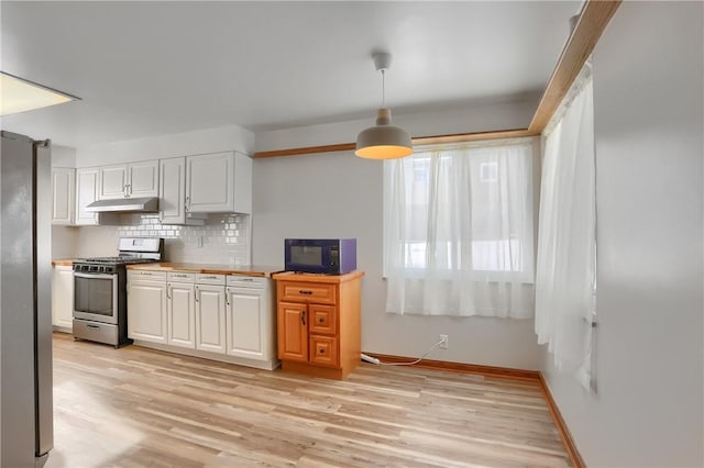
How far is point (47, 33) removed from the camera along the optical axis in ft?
6.39

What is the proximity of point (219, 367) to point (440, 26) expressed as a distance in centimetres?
331

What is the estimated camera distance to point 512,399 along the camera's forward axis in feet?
8.47

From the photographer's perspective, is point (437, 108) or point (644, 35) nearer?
point (644, 35)

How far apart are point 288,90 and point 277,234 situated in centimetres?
159

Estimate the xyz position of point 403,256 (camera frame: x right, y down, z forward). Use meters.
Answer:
(0.49, 0.22, 3.25)

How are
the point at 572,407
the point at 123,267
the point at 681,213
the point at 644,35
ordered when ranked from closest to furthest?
the point at 681,213 → the point at 644,35 → the point at 572,407 → the point at 123,267

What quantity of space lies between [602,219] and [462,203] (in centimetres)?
158

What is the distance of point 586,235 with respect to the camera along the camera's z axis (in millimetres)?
1604

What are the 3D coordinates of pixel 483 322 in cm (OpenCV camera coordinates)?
(120, 81, 309)

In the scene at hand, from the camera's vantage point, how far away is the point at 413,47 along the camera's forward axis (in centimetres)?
212

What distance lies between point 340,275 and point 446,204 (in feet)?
3.82

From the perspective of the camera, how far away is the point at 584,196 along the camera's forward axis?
1639 millimetres

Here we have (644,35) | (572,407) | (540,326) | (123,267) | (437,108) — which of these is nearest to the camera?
(644,35)

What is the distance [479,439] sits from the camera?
6.81ft

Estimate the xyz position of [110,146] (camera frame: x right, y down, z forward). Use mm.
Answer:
(-3080, -1115, 4316)

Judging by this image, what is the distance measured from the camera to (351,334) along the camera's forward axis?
314cm

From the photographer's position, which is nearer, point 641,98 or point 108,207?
point 641,98

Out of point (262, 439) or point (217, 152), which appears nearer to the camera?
point (262, 439)

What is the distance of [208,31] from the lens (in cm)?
194

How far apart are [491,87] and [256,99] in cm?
195

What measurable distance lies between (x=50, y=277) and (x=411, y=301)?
2.66m

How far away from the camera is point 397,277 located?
328 centimetres
